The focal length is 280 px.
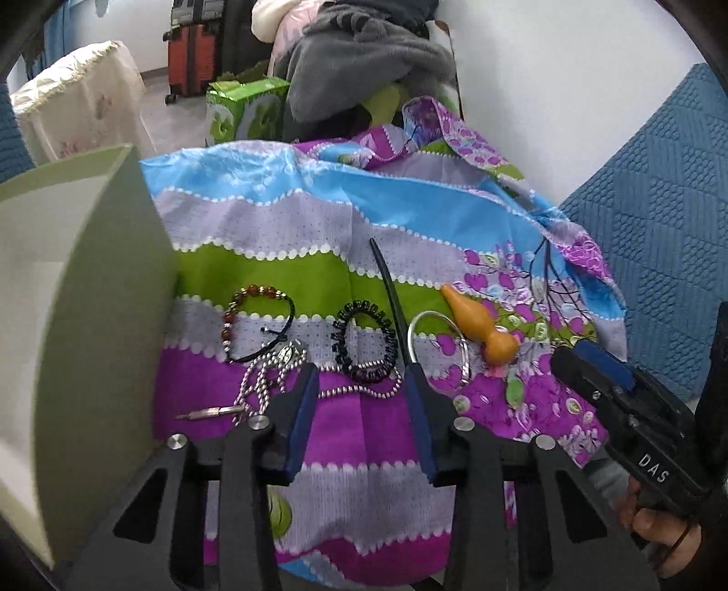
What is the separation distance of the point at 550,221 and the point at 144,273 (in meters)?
0.462

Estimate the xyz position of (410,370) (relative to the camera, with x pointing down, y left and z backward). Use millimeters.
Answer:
(28, -20, -108)

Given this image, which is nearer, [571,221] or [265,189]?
[265,189]

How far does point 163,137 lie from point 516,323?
1.326 metres

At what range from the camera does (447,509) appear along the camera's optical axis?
0.148m

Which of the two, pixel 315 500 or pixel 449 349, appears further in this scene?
pixel 449 349

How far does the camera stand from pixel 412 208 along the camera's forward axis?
0.269 m

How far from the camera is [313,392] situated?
4.09 inches

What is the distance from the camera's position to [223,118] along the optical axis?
1.512 ft

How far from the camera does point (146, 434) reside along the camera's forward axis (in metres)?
0.109

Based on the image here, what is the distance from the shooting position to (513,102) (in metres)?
0.436

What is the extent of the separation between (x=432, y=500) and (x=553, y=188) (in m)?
0.544

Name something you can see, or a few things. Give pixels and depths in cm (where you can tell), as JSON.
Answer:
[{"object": "orange gourd pendant", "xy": [482, 328], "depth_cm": 20.9}, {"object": "silver ball chain", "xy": [278, 371]}, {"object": "striped floral cloth", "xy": [282, 218], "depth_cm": 20.8}]

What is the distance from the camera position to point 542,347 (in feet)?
0.764

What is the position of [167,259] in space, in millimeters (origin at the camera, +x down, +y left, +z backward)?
(-25, 122, -145)

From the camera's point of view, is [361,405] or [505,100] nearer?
[361,405]

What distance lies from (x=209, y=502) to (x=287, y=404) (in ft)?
0.347

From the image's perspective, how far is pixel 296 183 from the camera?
0.214 metres
